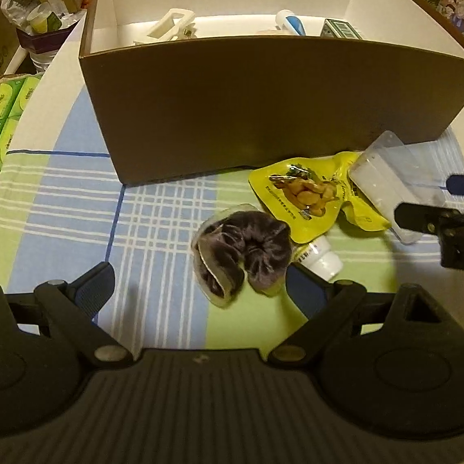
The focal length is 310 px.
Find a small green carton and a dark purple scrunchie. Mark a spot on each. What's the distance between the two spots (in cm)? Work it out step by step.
Small green carton: pixel (341, 29), depth: about 26.0 cm
Dark purple scrunchie: pixel (244, 254), depth: about 18.4 cm
Offset in the image plane: about 23.9 cm
Depth offset = 26.0 - 18.4 = 7.6 cm
Straight-line distance = sqrt(offset in the image plane^2 + depth offset^2) = sqrt(23.9^2 + 7.6^2) = 25.1 cm
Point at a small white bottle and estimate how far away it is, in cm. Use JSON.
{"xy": [323, 260], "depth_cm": 18.0}
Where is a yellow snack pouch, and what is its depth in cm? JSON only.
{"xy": [311, 194], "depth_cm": 20.3}
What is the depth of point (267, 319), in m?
0.183
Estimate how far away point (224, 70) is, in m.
0.150
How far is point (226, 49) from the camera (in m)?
0.138
